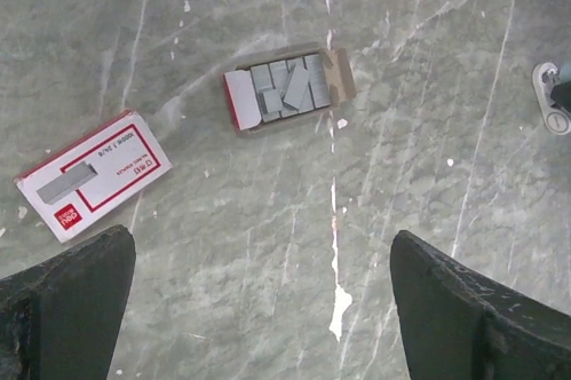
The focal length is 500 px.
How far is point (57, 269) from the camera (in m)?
0.103
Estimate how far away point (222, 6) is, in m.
0.298
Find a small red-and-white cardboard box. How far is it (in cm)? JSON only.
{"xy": [104, 167], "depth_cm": 25.1}
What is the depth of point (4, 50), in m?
0.241
